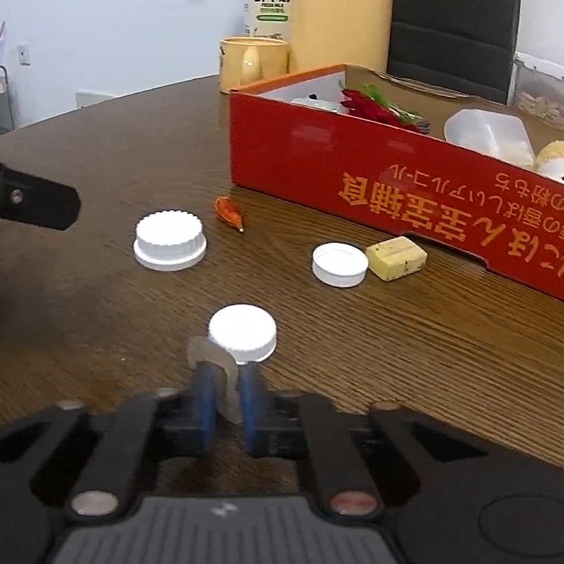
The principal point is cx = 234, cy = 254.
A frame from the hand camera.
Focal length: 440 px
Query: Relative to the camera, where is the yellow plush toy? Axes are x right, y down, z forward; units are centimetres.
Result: [23.0, -7.5, 23.4]
